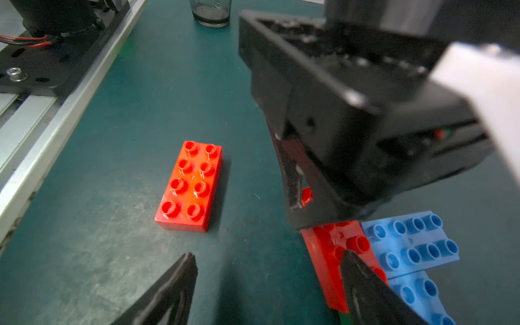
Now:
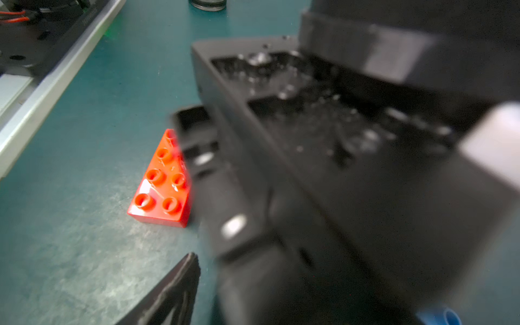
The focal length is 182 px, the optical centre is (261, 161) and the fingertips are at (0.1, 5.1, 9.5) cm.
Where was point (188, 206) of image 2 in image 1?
[209, 211]
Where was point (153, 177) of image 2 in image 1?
[176, 186]
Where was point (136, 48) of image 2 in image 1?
[149, 65]
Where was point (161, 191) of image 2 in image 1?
[184, 199]
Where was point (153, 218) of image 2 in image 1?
[177, 224]
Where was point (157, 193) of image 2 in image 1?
[180, 201]
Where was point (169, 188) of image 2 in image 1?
[191, 196]
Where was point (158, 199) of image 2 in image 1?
[182, 206]
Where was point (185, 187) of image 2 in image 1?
[206, 194]
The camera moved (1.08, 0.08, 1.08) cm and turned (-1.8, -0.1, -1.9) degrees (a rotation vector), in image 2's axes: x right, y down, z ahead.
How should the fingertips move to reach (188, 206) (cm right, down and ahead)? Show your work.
Same point in image 1: (209, 211)
Lens distortion: small
With the camera's turn undone = (209, 211) rotated by (1.8, 0.1, 1.9) degrees = (208, 203)
Parallax in x = 208 - 188 = 20 px
Pixels from centre = 208 - 261 = -53 px
Depth = (focal length × move right - pixels from centre × move ahead) / parallax = (182 × 1.08 - (-53) × 1.08) / 20 = (196.56 - (-57.24)) / 20 = 253.8 / 20 = 12.7 cm
Right of the camera ≈ -5.1 cm
Down from the camera ≈ 2.9 cm
From the fingertips = (right, down, depth) - fingertips = (-5.1, 2.9, 12.7) - (0.1, 5.1, 9.5) = (-5.2, -2.2, 3.2) cm
Between the fingers? no
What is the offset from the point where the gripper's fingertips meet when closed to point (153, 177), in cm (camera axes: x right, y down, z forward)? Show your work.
Same point in image 1: (176, 186)
Lens distortion: small
With the camera's turn undone = (176, 186) rotated by (1.8, 0.1, 1.9) degrees = (176, 177)
Parallax in x = 176 - 153 = 23 px
Pixels from centre = 176 - 261 = -85 px
Depth = (focal length × move right - pixels from centre × move ahead) / parallax = (182 × 1.08 - (-85) × 1.08) / 23 = (196.56 - (-91.8)) / 23 = 288.36 / 23 = 12.5 cm
Right of the camera = (x - centre x) × depth / focal length = (153 - 261) × 12.5 / 182 = -7.4 cm
Down from the camera = (y - centre y) × depth / focal length = (177 - 161) × 12.5 / 182 = 1.1 cm
From the fingertips = (right, down, depth) - fingertips = (-7.4, 1.1, 12.5) - (0.1, 5.1, 9.5) = (-7.5, -4.0, 3.0) cm
Between the fingers? no
